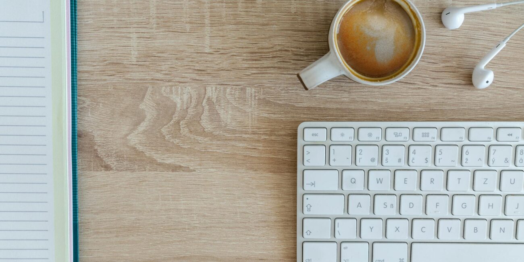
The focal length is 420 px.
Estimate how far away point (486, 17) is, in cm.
30.7
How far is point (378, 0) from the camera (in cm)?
29.0
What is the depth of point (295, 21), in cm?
30.9
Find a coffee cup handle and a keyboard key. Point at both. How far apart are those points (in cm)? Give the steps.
Coffee cup handle: at (321, 71), depth ≈ 28.0 cm
Keyboard key: at (323, 204), depth ≈ 30.6 cm
Gap across the image ≈ 9.3 cm
Depth gap = 30.6 - 28.0 = 2.6 cm
Distance = √(gap across the image² + depth gap²) = √(9.3² + 2.6²) = 9.7 cm
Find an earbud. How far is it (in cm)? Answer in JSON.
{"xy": [458, 13], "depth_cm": 29.6}
